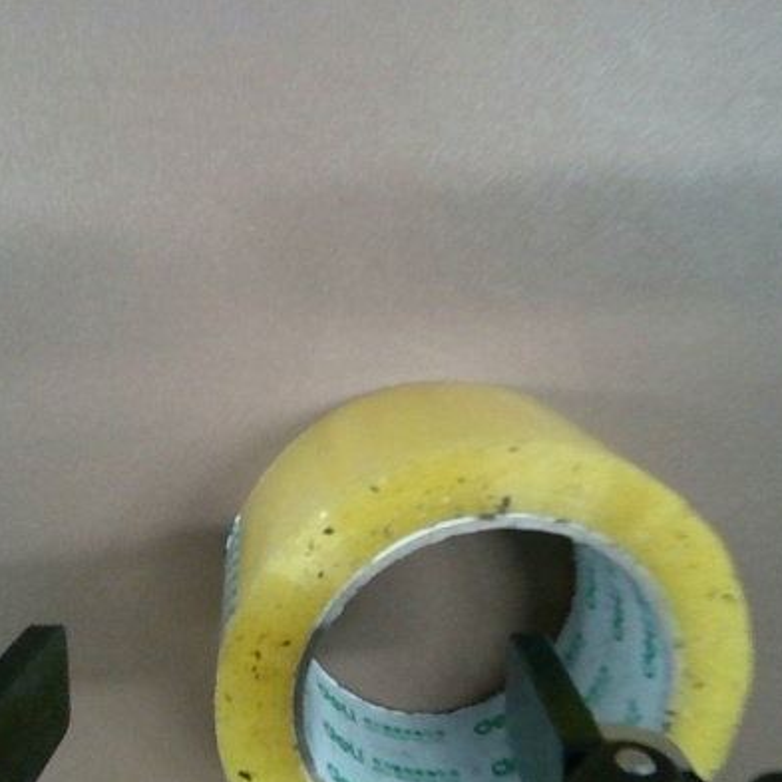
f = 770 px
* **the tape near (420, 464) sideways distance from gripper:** 2.5 centimeters to the right
